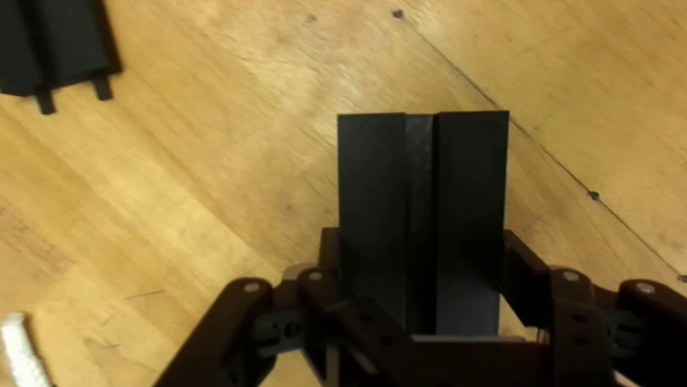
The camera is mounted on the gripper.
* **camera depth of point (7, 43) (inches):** 8.3
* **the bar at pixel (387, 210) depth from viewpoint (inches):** 5.7
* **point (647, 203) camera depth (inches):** 8.6
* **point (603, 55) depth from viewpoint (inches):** 8.3
